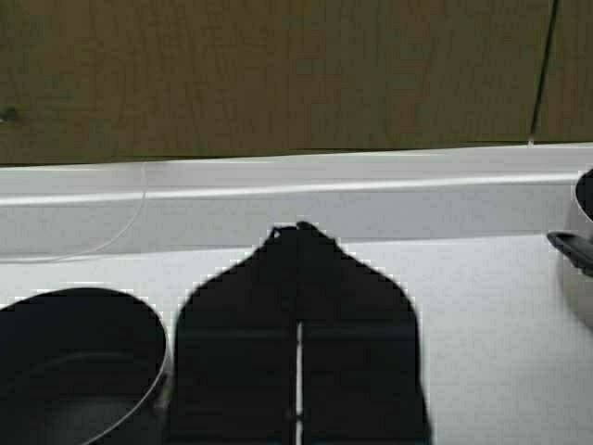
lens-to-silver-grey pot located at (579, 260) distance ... 620 mm
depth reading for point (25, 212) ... 788 mm
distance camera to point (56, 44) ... 350 mm
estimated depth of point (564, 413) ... 579 mm
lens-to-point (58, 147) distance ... 386 mm
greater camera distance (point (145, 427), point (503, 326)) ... point (503, 326)
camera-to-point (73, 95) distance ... 367 mm
